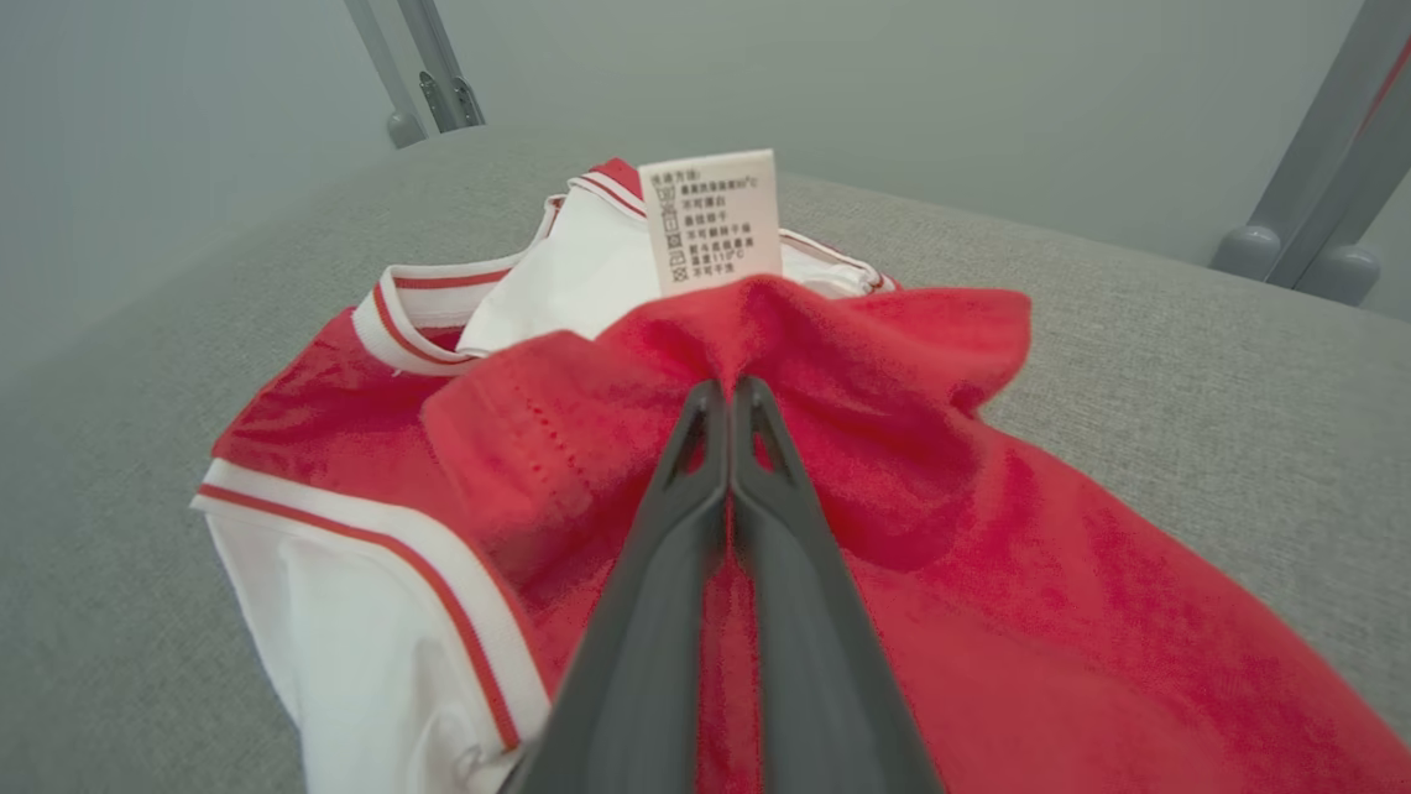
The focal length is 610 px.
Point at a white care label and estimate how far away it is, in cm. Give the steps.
Pixel: (710, 218)
Opposite edges: (649, 231), (777, 210)
Size in pixels = sqrt((777 - 649)^2 + (231 - 210)^2) = 130 px
Real size: about 2.6 cm
Distance = focal length * real size / size in pixels = 610 * 2.6 / 130 = 12.2 cm
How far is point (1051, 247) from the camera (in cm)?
28.5
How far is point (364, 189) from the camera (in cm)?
40.4
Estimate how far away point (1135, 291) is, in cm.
25.4
